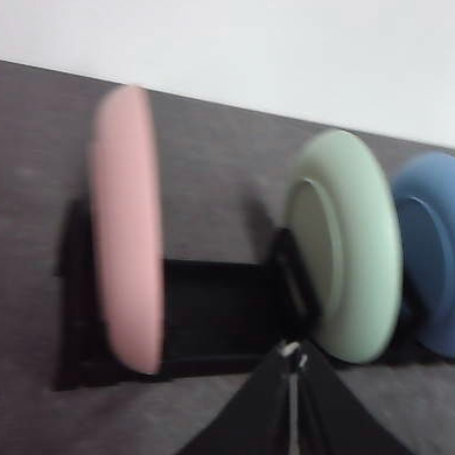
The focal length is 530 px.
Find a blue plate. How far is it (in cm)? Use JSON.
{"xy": [454, 235], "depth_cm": 43.0}
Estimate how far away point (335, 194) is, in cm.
39.1
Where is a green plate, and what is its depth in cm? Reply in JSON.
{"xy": [340, 214], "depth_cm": 38.4}
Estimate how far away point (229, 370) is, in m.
0.45
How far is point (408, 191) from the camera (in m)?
0.49
